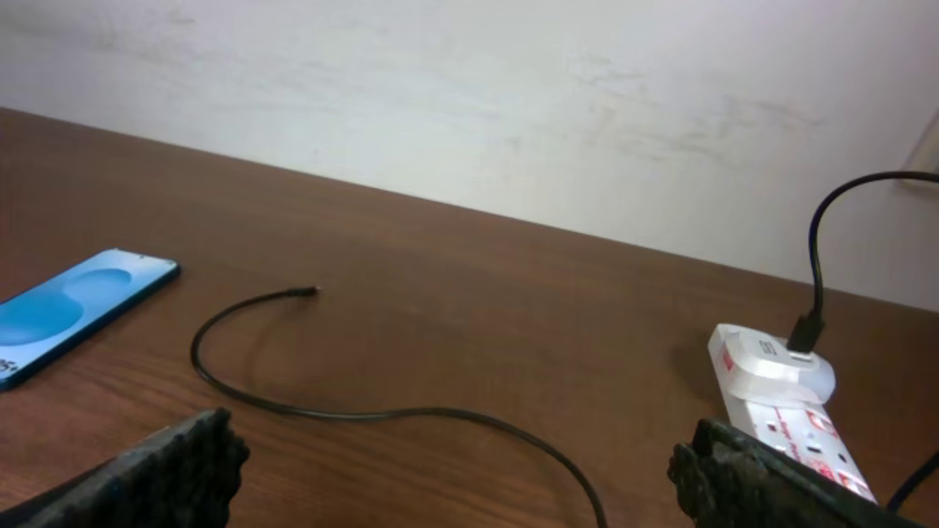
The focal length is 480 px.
From the camera's view, to catch the phone located at (x=50, y=317) before it topples sideways into the white adapter located at (x=773, y=380), put the support on its right or left side?
A. right
B. left
A
From which side should air be blown at the white adapter located at (x=773, y=380) to move it away from the photo's middle, right or left?
A. right
B. left
B
Sideways bump of the phone located at (x=50, y=317) with the gripper: leading edge is right or left, camera view?
A. left
B. right
A
